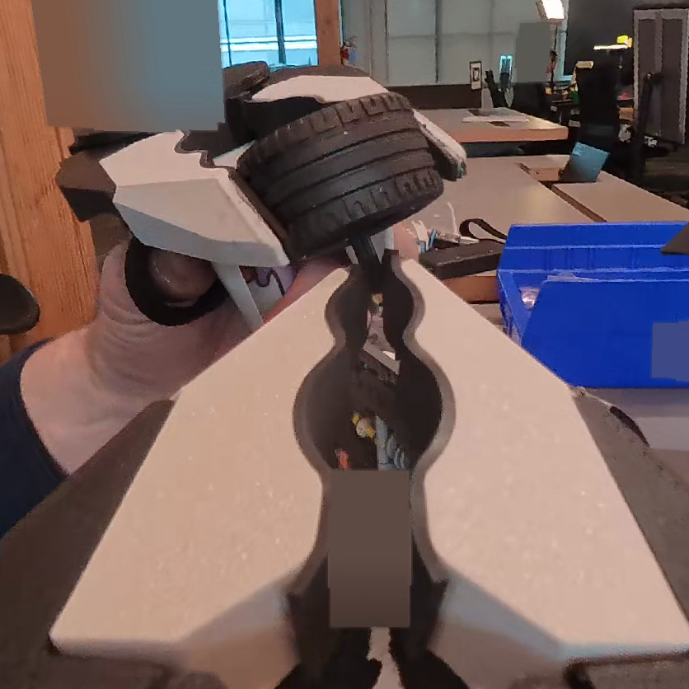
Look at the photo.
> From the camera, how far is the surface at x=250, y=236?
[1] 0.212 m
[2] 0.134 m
2
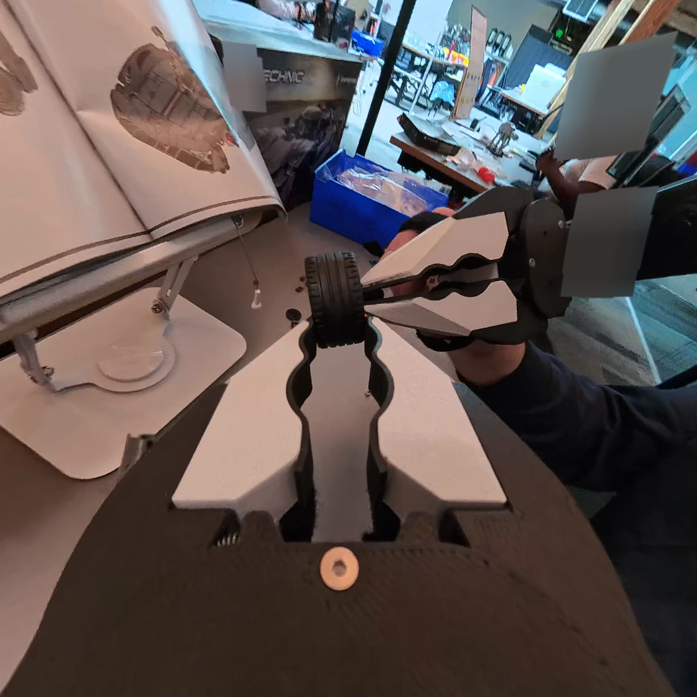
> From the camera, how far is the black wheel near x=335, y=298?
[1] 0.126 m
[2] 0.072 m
1
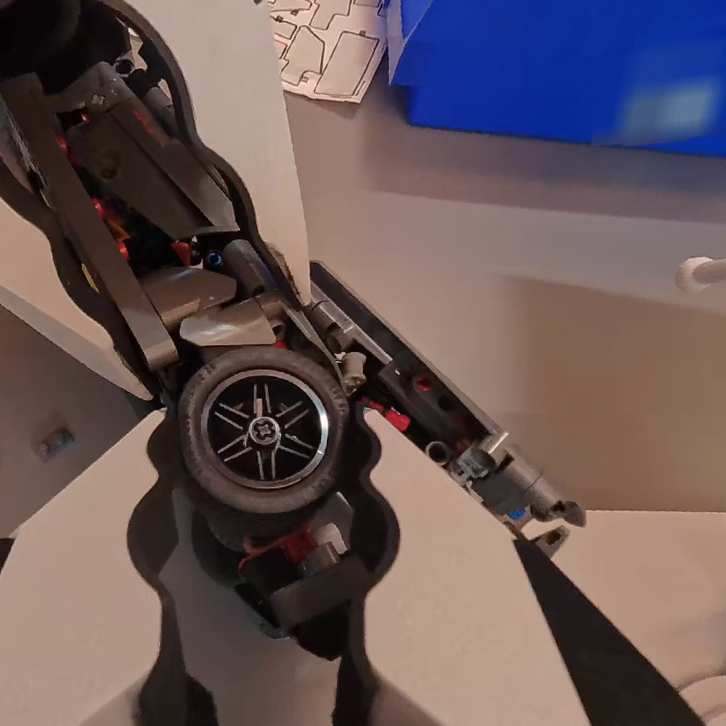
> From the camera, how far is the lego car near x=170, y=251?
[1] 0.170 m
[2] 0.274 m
1
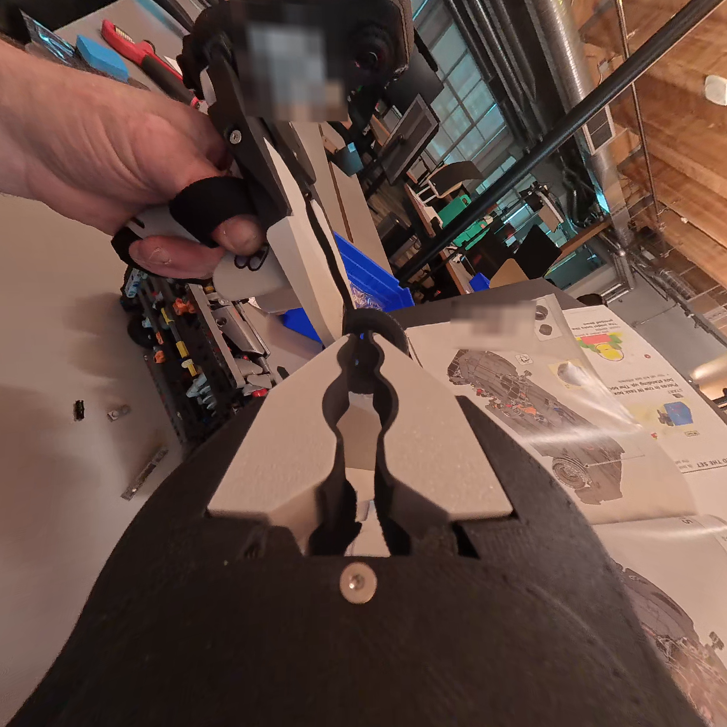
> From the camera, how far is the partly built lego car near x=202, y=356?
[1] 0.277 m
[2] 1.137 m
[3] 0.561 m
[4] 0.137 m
1
